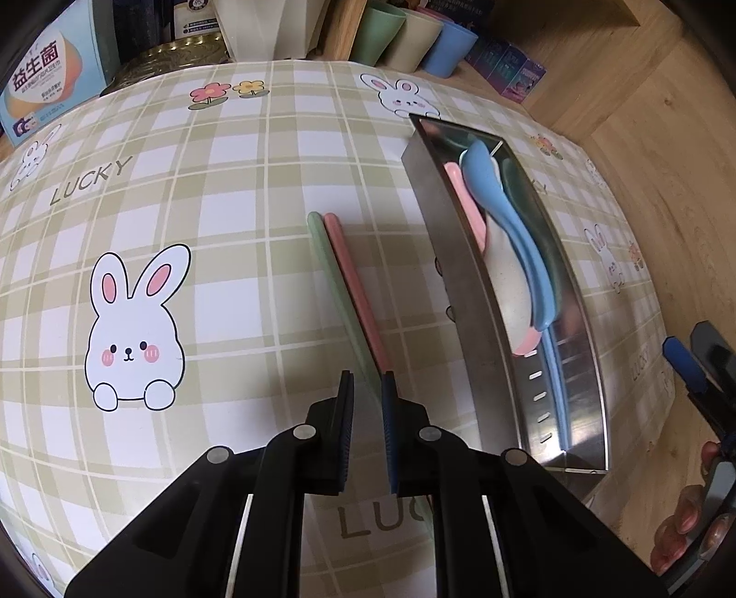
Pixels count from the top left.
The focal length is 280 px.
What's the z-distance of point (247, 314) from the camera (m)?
0.134m
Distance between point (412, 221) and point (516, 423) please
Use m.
0.138m
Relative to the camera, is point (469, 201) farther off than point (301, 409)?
Yes
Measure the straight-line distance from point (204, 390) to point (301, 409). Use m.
0.049m
